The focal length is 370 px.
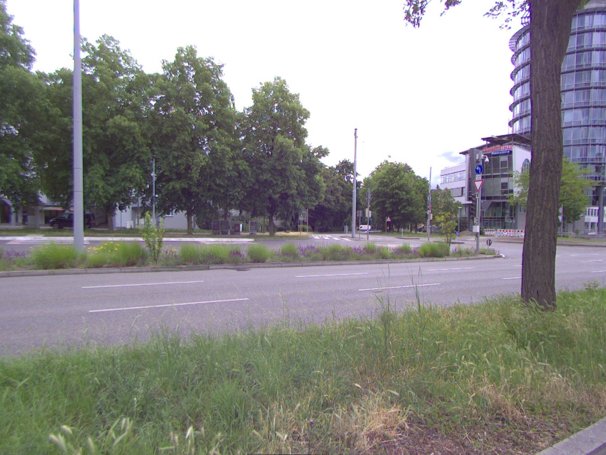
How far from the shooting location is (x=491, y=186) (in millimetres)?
67208

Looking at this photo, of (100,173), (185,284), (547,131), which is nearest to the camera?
(547,131)

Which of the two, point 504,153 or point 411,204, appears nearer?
point 411,204

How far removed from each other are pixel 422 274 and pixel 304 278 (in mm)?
4216

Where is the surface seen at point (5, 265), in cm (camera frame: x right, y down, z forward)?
(-940, 114, 1142)

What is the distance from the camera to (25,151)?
979 inches

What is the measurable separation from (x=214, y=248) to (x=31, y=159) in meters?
21.1

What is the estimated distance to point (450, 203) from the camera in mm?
55314

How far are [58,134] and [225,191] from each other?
13.0 meters

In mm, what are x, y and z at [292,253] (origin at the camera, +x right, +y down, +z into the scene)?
(-475, 1065, 16228)

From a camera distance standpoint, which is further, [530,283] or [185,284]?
[185,284]

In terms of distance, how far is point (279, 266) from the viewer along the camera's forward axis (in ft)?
45.4

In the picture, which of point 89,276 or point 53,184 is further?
point 53,184

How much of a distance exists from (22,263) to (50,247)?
1140 mm

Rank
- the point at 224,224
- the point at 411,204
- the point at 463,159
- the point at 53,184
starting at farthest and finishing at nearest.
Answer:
the point at 463,159
the point at 411,204
the point at 224,224
the point at 53,184

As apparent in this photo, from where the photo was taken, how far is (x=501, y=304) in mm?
5840

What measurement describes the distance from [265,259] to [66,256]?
712cm

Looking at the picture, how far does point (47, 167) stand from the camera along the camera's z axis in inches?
1097

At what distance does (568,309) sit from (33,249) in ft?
45.0

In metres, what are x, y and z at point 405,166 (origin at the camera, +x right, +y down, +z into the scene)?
(19.60, -11.28, 72.64)

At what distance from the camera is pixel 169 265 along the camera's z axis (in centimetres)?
1300

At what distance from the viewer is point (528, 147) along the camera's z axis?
5.56 m

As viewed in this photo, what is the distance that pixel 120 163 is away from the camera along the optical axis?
2841cm
